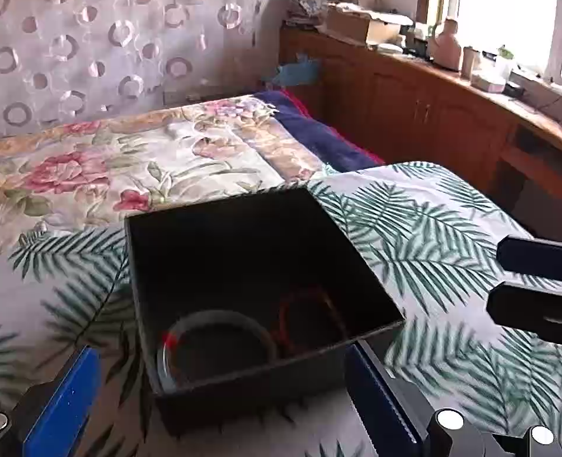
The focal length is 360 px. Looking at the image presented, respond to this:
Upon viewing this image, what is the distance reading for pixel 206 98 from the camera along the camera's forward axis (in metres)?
2.01

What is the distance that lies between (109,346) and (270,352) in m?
0.10

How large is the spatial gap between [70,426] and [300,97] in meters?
1.88

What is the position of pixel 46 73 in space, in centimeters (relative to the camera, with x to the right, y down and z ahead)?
(-116.6, -83.2, 145.3)

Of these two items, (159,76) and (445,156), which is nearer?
(445,156)

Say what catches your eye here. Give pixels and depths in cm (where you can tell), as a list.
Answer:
- dark bangle (217, 322)
- red bracelet (308, 303)
- wooden cabinet (458, 109): 123.7 cm
- black open box (364, 280): 20.1 cm
- floral quilt (106, 169): 92.0 cm

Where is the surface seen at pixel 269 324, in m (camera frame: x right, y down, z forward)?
(-0.006, 0.061, 0.224)

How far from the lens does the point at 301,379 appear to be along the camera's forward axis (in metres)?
0.16

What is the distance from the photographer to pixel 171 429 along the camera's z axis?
15.4cm

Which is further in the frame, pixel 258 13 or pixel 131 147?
pixel 258 13

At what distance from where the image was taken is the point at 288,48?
6.592ft

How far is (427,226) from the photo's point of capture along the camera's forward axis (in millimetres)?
340

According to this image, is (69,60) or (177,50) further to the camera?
(177,50)

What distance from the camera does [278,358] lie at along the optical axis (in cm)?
20.6

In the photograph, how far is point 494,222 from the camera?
361 mm

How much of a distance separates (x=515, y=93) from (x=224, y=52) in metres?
1.54

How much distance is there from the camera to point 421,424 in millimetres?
73

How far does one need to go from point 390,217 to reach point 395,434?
0.28 meters
